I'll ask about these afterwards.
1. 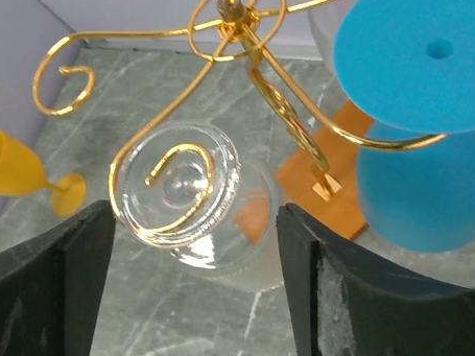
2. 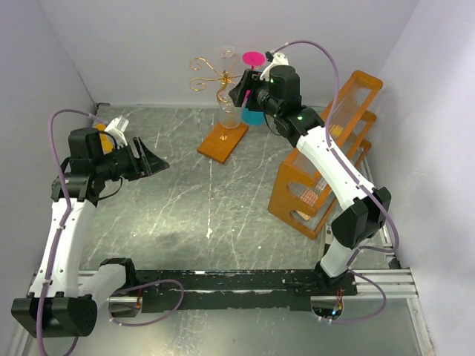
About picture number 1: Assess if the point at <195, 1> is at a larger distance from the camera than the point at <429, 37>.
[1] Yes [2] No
[1]
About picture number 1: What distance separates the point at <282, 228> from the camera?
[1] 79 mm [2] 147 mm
[2]
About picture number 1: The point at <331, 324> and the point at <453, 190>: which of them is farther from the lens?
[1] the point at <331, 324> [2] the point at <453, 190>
[2]
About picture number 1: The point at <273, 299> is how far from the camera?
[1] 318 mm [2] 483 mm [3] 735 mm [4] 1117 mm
[2]
